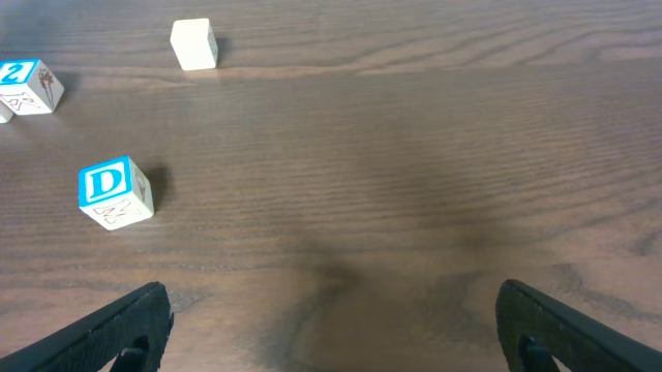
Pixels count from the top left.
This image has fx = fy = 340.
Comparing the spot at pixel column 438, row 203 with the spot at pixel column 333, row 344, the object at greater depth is the spot at pixel column 438, row 203.
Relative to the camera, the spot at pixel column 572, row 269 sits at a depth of 20 centimetres.
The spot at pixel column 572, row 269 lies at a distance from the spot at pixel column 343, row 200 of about 14 centimetres.
